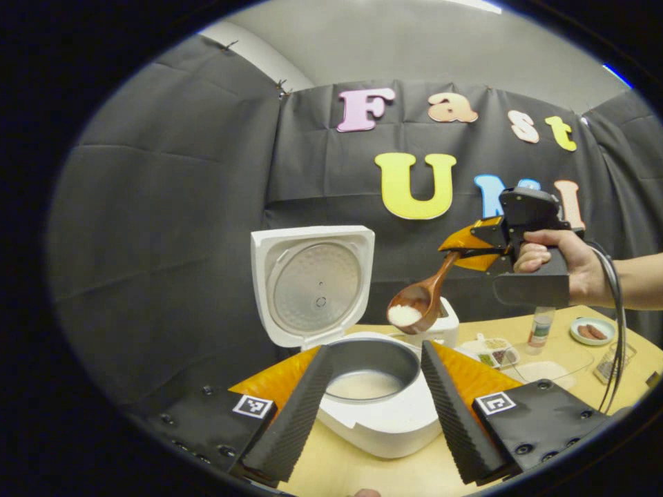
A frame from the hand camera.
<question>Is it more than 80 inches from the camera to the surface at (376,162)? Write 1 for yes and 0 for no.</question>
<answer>0</answer>
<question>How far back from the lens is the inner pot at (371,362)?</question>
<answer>18.7 inches</answer>
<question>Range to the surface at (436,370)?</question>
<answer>3.6 inches</answer>
